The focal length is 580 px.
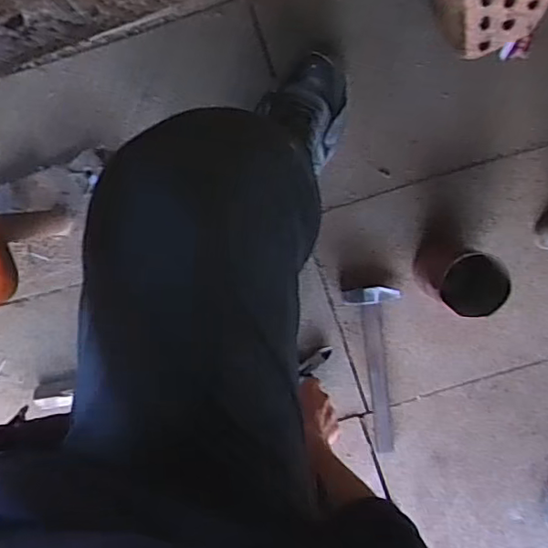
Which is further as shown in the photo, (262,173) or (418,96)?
(418,96)

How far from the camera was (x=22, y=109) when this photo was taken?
30.13 inches

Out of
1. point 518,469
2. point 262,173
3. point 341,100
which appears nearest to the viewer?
point 262,173

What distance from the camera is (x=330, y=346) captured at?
0.818 m

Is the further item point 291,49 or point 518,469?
point 518,469

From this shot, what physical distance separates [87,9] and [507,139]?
61.1 centimetres

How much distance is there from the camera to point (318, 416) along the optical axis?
0.712 m

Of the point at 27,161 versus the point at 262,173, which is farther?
the point at 27,161

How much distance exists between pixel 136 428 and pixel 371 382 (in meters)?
0.515

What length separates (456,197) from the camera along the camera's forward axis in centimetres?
77.2

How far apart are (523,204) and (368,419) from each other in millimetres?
367

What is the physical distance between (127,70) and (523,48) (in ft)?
1.690

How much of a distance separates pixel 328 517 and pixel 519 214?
50.3cm

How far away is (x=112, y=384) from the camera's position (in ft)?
1.195

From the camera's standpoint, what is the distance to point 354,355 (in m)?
0.817

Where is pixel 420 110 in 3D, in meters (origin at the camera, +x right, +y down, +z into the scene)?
(0.194, -0.216, 0.765)

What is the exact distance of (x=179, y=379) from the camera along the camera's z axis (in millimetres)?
349

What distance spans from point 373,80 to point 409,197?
162mm

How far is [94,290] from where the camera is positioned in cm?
35.6

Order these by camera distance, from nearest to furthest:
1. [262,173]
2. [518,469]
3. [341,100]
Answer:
1. [262,173]
2. [341,100]
3. [518,469]

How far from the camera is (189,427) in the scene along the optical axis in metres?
0.353

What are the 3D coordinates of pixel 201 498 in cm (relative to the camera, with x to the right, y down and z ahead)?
(-4.5, 13.9, 36.0)

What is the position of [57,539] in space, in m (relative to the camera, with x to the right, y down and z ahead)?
(-0.128, 0.157, 0.343)
